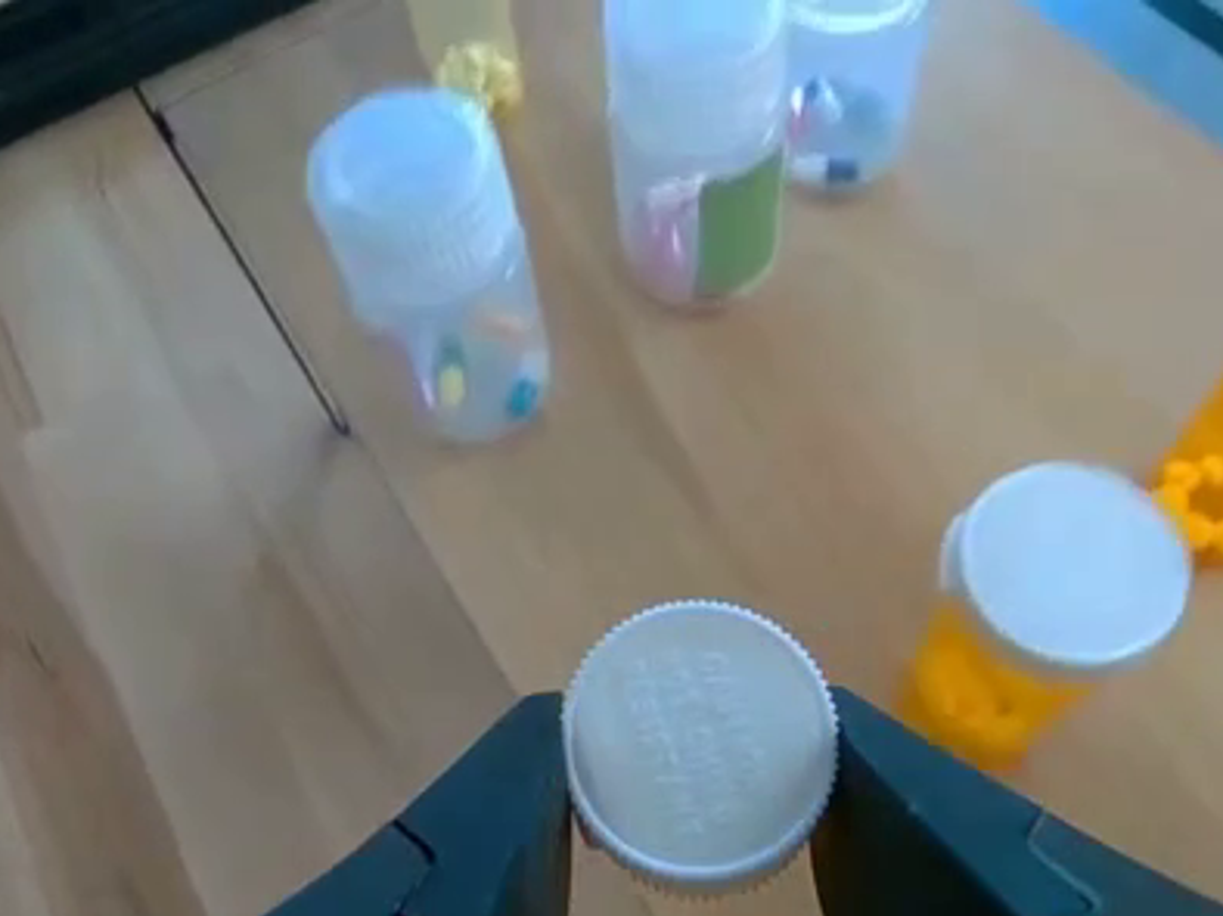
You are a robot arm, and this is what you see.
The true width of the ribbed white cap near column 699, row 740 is 25 mm.
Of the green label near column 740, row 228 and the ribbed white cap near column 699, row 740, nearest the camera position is the ribbed white cap.
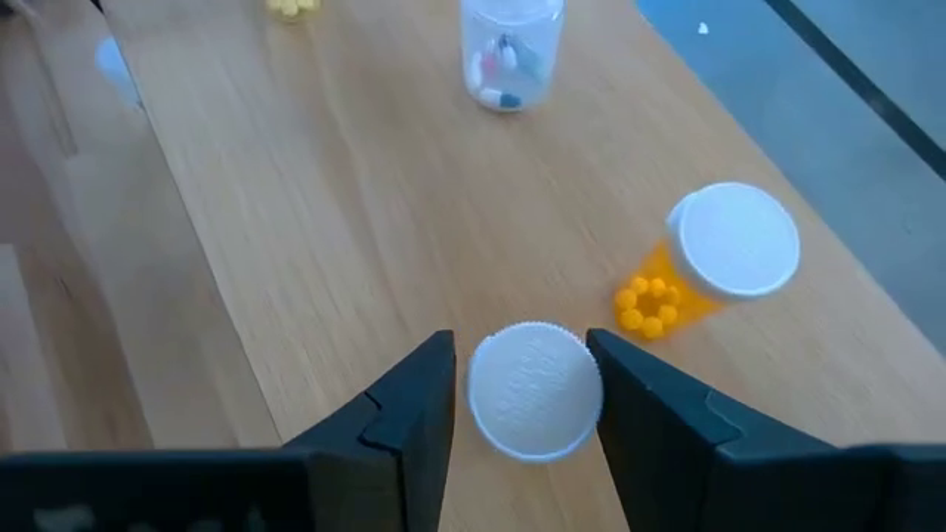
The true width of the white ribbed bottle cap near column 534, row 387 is 26 mm.
